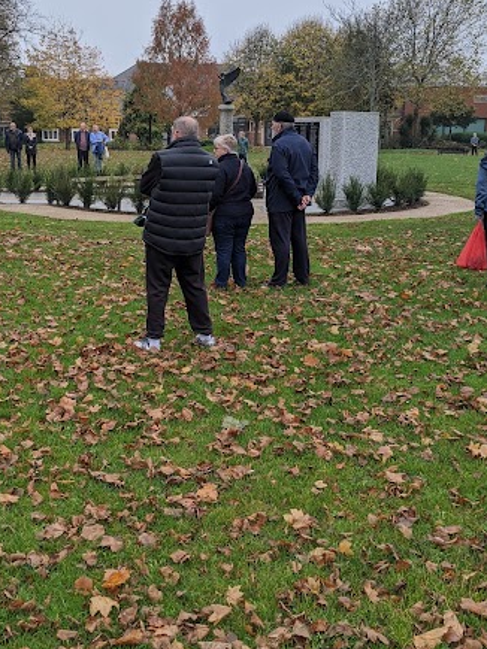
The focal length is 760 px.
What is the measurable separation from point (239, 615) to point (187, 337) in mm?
4007

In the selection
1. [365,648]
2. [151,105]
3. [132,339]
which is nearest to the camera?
[365,648]

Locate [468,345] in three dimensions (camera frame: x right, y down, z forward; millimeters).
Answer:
(2095, 189, 7161)

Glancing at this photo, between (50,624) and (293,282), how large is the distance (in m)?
6.44

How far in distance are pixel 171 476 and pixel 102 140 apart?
24174 millimetres

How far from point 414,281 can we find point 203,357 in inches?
152

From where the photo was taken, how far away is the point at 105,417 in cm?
551

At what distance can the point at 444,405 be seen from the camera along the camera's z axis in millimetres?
5851

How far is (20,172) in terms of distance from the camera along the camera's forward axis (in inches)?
808

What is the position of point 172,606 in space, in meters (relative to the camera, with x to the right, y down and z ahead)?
(-0.32, 1.28, 3.53)

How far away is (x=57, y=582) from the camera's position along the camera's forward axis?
12.0 feet

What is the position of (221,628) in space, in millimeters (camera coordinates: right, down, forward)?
(-96, 1322, 3387)

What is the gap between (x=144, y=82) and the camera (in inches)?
2041

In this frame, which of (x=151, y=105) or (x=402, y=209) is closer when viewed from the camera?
(x=402, y=209)

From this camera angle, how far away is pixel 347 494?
4.52m

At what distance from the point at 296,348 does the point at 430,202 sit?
13096 millimetres

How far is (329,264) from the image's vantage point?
10.6 meters

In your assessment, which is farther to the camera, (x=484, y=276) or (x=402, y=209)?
(x=402, y=209)

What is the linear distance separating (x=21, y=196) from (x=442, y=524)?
1695 centimetres

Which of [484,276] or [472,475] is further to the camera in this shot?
[484,276]

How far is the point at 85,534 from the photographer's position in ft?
13.2

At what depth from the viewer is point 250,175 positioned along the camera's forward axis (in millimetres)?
8449

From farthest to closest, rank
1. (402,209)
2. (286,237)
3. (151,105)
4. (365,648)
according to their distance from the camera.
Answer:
1. (151,105)
2. (402,209)
3. (286,237)
4. (365,648)
